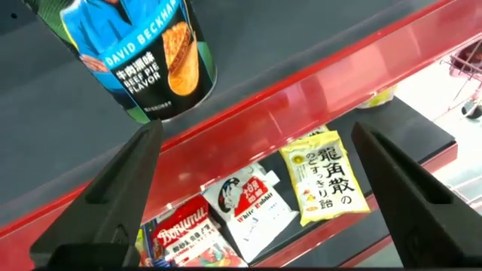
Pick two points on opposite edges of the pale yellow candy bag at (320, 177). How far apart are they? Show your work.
Real size ~ 12.8 cm
Opposite edges: (292, 186), (351, 168)
Size in the image = sqrt((351 - 292)**2 + (186 - 168)**2) = 62 px
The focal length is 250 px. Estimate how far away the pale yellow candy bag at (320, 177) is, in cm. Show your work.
Depth = focal length * real size / size in the image = 250 * 12.8 / 62 = 51.6 cm
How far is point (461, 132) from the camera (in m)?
1.012
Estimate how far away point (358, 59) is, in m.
0.157
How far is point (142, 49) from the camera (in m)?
0.113
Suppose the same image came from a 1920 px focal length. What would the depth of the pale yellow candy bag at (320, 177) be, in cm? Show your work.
Depth = focal length * real size / size in the image = 1920 * 12.8 / 62 = 396.4 cm
